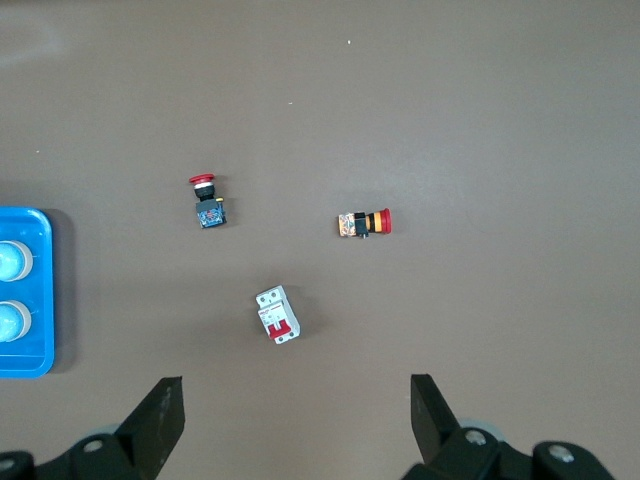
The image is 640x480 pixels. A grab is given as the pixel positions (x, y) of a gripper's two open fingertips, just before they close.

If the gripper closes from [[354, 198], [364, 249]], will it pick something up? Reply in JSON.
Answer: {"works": true}

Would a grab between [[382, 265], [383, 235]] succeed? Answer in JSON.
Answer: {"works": false, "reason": "finger_hits_object"}

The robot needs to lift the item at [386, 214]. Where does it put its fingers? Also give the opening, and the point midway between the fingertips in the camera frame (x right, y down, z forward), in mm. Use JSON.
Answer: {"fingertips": [[361, 205], [366, 241]], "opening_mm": 56, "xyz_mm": [64, -27, 591]}

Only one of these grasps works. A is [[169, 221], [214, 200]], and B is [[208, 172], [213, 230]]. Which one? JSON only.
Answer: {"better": "B", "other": "finger_hits_object"}

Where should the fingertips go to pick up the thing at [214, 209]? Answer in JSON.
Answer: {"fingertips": [[193, 205], [230, 196]]}

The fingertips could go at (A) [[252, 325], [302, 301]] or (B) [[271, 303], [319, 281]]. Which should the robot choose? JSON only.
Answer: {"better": "A", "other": "finger_hits_object"}

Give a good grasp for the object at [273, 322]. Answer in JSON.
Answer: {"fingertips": [[260, 322], [295, 306]]}

